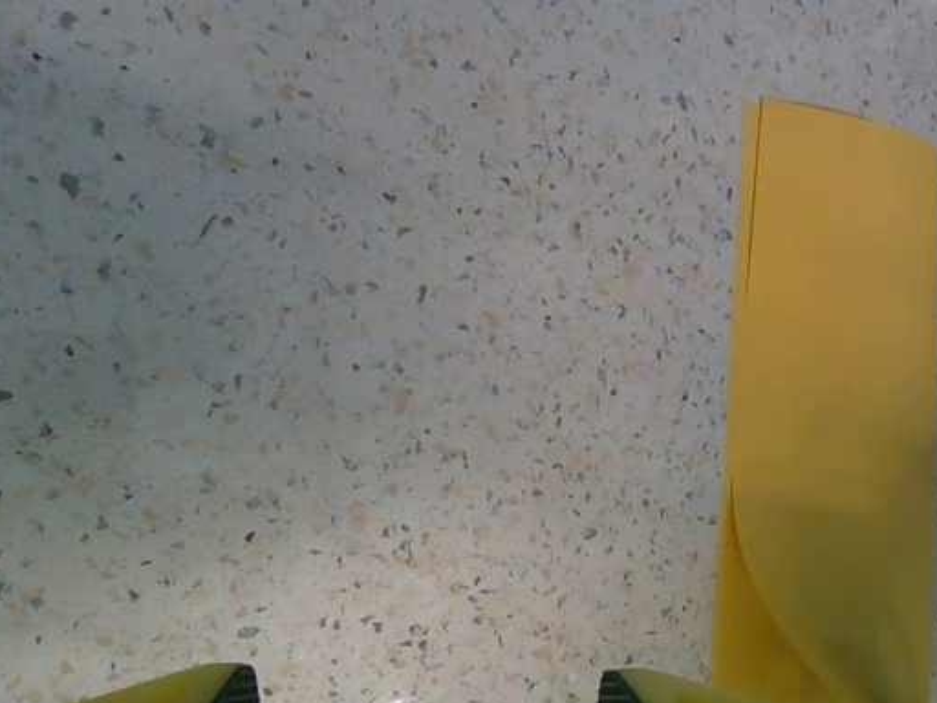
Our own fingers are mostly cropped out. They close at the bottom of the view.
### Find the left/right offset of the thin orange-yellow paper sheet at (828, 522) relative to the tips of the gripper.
Estimate: 13.1 cm right.

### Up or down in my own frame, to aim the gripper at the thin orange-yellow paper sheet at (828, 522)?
It's down in the gripper's frame.

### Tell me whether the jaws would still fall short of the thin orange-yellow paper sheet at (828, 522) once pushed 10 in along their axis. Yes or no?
no

